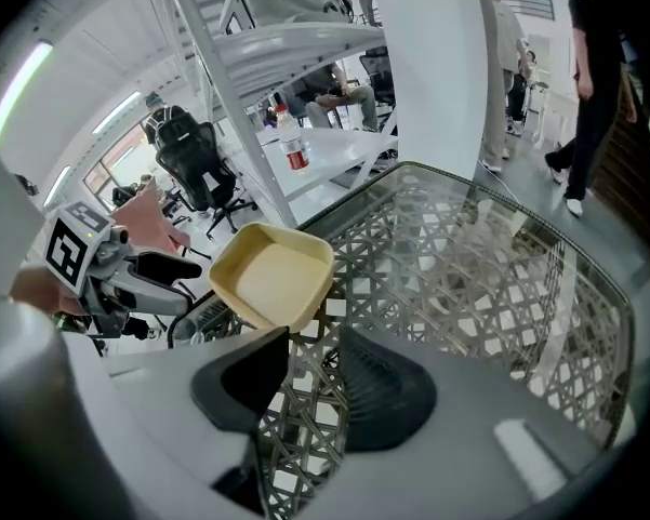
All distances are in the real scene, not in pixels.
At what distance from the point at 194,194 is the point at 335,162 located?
4.366ft

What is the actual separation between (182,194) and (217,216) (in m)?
0.46

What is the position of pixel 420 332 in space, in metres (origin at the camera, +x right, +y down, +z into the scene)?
(0.103, 0.079, 0.158)

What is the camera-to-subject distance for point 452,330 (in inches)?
5.86

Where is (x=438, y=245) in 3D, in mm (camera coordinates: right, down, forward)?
(162, -18, 208)

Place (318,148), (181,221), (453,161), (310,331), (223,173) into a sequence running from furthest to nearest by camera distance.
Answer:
(181,221) > (223,173) > (318,148) > (453,161) > (310,331)

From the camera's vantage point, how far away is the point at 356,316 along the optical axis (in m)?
0.18

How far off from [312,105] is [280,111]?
0.99 m

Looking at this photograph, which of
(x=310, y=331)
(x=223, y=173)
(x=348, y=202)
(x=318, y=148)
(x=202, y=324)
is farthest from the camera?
(x=223, y=173)

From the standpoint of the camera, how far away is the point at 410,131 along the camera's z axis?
1.237ft

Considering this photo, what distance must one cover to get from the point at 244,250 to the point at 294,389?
0.20 meters

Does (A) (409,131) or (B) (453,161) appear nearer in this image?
(B) (453,161)

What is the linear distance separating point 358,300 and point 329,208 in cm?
17.6

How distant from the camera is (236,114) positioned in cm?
21.8

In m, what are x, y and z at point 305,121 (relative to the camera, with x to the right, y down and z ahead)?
(-0.181, -1.383, 1.312)

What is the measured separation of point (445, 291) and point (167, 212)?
298.0 cm

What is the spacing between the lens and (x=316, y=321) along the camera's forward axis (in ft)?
0.62

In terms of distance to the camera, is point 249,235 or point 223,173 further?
point 223,173

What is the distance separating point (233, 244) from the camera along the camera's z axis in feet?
0.75

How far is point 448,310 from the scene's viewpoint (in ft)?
0.53

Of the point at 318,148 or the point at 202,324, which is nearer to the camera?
the point at 202,324

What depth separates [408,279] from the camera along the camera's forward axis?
19.4 cm

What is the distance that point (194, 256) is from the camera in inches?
57.75
